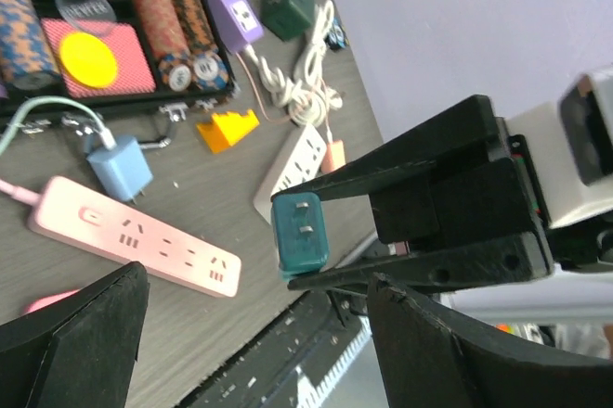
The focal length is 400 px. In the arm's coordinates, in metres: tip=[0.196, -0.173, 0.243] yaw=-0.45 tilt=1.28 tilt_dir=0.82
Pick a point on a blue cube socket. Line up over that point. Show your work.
Blue cube socket: pixel (296, 210)
Going straight down, the gripper lands at: (45, 307)
Error right in the image ≈ 0.057 m
Error up in the image ≈ 0.043 m
Image right, in the arm's axes = (cos(yaw), sin(yaw)) = (cos(-0.45), sin(-0.45)) = (0.900, -0.435)
Image up, in the arm's axes = (-sin(yaw), cos(yaw)) = (0.435, 0.900)
Move = error right * image right + error up * image up = 0.057 * (0.900, -0.435) + 0.043 * (0.435, 0.900) = (0.070, 0.014) m
New position = tip + move = (0.196, -0.173) + (0.070, 0.014) = (0.266, -0.159) m
Distance to move = sqrt(0.070^2 + 0.014^2) = 0.071 m
Lined up to begin with (within 0.02 m)? 0.071 >= 0.02, so no
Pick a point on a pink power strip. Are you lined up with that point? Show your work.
Pink power strip: pixel (78, 217)
Going straight down, the gripper lands at: (45, 307)
Error right in the image ≈ 0.006 m
Error up in the image ≈ 0.067 m
Image right, in the arm's axes = (cos(yaw), sin(yaw)) = (cos(-0.45), sin(-0.45)) = (0.900, -0.435)
Image up, in the arm's axes = (-sin(yaw), cos(yaw)) = (0.435, 0.900)
Move = error right * image right + error up * image up = 0.006 * (0.900, -0.435) + 0.067 * (0.435, 0.900) = (0.035, 0.058) m
New position = tip + move = (0.196, -0.173) + (0.035, 0.058) = (0.231, -0.115) m
Distance to move = sqrt(0.035^2 + 0.058^2) = 0.068 m
Lined up (within 0.02 m)? 0.068 >= 0.02, so no
